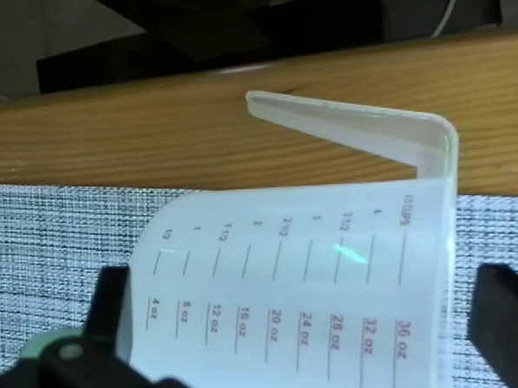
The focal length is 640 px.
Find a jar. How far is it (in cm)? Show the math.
Pixel: (285, 297)
Endpoints: (130, 259), (454, 267)
Size in pixels = sqrt((454 - 130)**2 + (267 - 259)**2) = 324 px
Real size ~ 11.7 cm
Distance from the camera = focal length * real size / size in pixels = 640 * 11.7 / 324 = 23.1 cm
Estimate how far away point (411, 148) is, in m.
0.286
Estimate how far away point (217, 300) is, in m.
0.227
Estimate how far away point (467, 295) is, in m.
0.307
